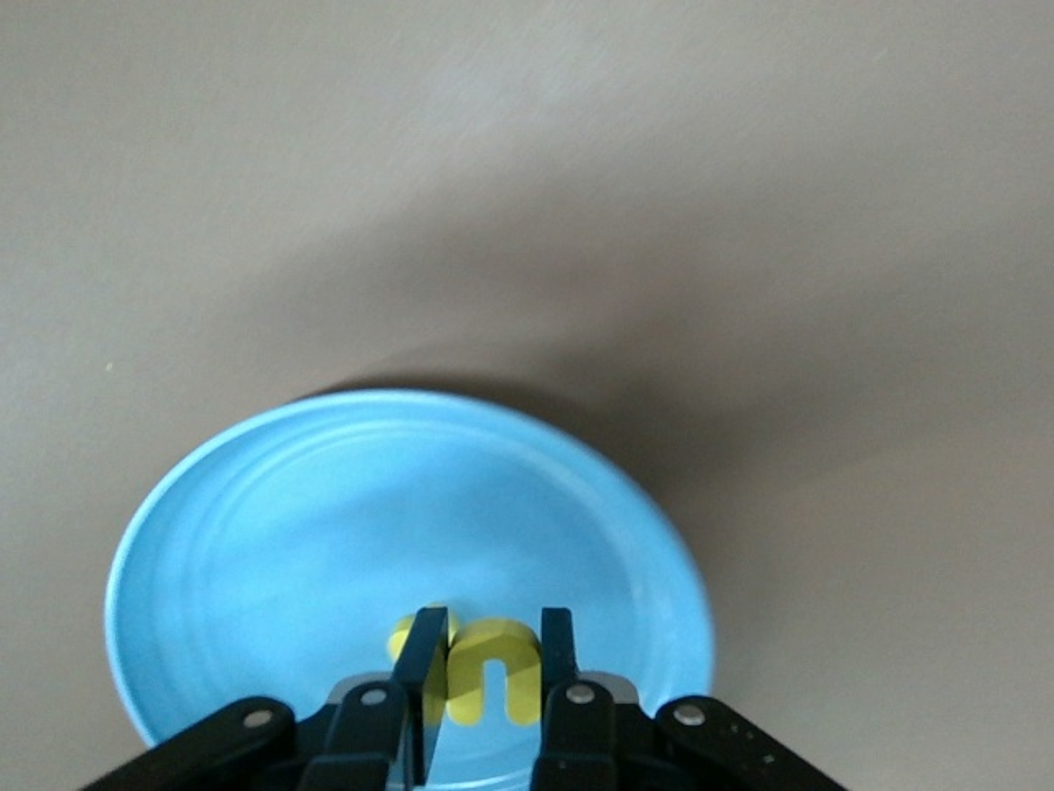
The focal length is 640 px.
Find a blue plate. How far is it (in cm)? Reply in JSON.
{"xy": [335, 514], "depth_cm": 20.9}
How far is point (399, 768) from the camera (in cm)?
10.6
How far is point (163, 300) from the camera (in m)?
0.192
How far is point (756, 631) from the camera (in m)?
0.231
